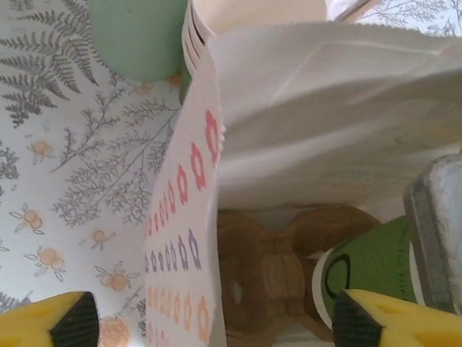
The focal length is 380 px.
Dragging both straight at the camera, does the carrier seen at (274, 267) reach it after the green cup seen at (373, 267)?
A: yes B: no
A
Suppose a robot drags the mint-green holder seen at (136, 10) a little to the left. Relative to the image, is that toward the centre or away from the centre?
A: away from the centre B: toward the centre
A
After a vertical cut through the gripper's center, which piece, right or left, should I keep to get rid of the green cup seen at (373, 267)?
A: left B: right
A
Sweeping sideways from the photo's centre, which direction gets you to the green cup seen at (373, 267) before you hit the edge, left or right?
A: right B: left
A
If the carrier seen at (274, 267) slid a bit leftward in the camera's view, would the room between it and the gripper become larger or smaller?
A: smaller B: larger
A
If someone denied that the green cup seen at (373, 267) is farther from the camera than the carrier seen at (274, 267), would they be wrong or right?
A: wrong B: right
B
